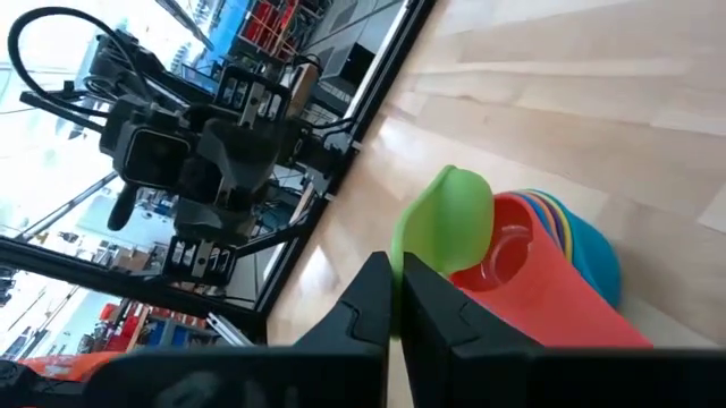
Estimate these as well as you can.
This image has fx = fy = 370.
the green measuring cup at <448, 221> z-depth = 14.5 cm
the point at <588, 164> z distance from camera = 24.8 cm
farther target (the point at <666, 58>, the point at <31, 227>) = the point at <31, 227>
the point at <446, 103> depth (from camera) = 45.4 cm
